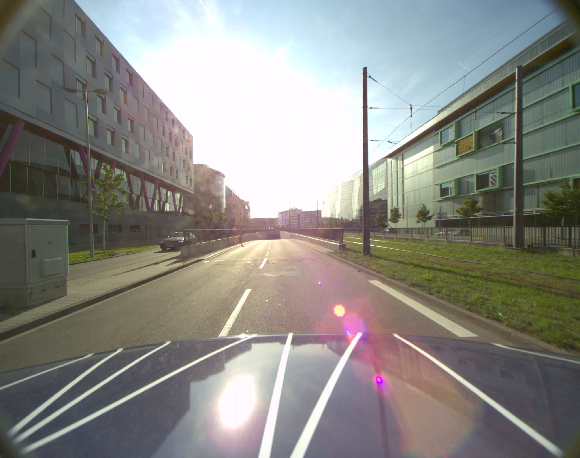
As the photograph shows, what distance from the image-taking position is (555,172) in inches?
1006

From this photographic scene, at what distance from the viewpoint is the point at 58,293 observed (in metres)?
4.66

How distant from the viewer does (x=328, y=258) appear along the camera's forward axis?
36.9 ft

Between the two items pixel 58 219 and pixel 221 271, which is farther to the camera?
pixel 58 219

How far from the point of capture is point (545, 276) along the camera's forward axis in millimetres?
6128

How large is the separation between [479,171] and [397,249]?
1354 inches

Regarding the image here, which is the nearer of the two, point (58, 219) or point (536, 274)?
point (536, 274)

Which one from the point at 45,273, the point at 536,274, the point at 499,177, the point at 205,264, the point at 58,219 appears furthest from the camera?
the point at 499,177

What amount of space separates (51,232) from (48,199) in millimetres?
24999

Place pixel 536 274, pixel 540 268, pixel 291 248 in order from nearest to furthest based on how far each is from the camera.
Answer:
pixel 536 274 → pixel 540 268 → pixel 291 248

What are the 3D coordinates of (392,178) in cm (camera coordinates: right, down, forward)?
(3022, -1575, 6099)

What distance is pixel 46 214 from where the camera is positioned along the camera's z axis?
20158mm

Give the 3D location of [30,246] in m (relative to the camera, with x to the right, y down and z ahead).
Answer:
(-5.28, 0.30, 4.13)

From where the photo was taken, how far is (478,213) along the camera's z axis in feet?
101

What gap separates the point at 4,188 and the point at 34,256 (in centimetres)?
2473

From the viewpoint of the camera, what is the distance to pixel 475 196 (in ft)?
117

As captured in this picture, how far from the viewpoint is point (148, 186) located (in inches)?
1534

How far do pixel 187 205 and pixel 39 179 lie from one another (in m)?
42.7

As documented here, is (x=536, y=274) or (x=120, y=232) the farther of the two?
(x=120, y=232)

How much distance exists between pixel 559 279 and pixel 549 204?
25.9m

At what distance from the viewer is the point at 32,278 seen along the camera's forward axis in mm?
4150

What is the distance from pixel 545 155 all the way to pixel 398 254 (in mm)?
32986

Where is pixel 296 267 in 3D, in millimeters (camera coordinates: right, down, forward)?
(255, 1586, 9026)
